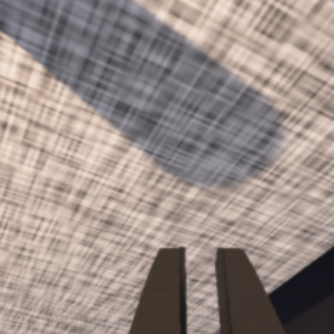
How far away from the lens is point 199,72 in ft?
0.771

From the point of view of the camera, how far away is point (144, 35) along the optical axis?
220 mm

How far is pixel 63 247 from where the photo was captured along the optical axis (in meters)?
0.357

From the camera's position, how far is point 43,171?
29.3cm

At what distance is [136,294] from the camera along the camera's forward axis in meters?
0.412

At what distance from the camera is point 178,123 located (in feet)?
0.857

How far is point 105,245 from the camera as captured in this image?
35.4 centimetres

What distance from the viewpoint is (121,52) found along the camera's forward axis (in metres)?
0.227
